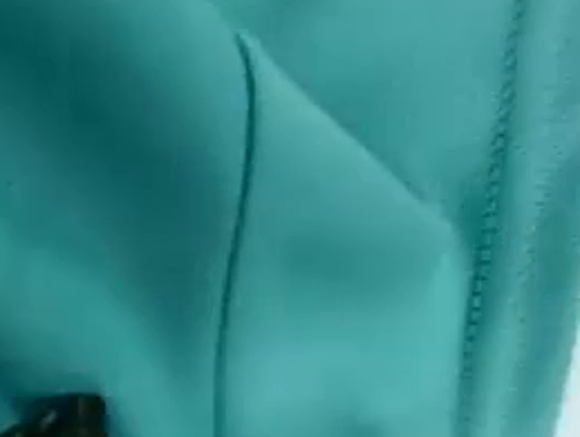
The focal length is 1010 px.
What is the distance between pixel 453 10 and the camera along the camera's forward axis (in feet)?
0.50

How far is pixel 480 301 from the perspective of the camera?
15.5cm

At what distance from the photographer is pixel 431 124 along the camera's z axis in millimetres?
152

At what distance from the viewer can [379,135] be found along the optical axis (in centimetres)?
14.9

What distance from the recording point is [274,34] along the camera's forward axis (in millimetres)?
145

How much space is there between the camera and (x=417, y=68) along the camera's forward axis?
5.93 inches
